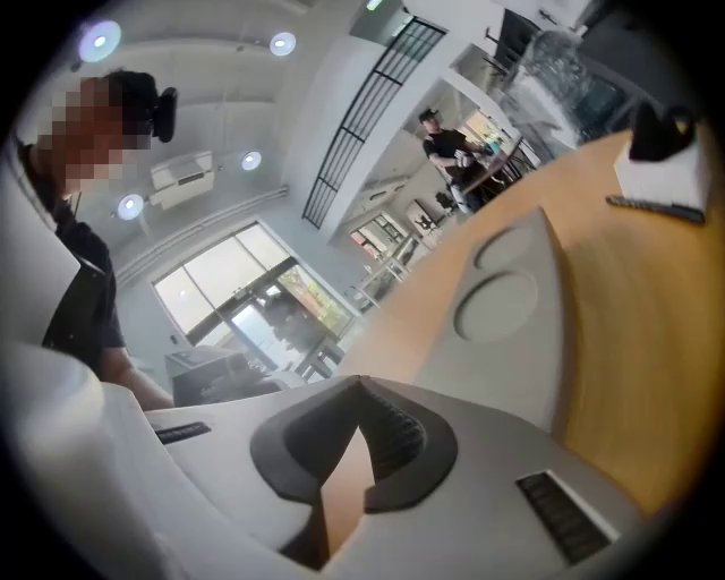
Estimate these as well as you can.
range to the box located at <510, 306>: 0.4 ft.
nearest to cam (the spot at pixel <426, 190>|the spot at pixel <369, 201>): The spot at pixel <369, 201>.
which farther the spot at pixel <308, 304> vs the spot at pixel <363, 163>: The spot at pixel <308, 304>.
